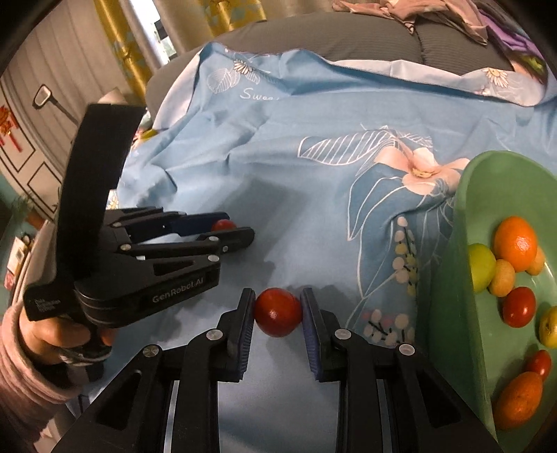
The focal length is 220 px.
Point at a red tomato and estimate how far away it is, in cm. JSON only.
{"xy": [277, 312], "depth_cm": 10.5}
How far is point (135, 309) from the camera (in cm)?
7.9
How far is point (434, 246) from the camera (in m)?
0.13
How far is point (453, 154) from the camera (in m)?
0.17
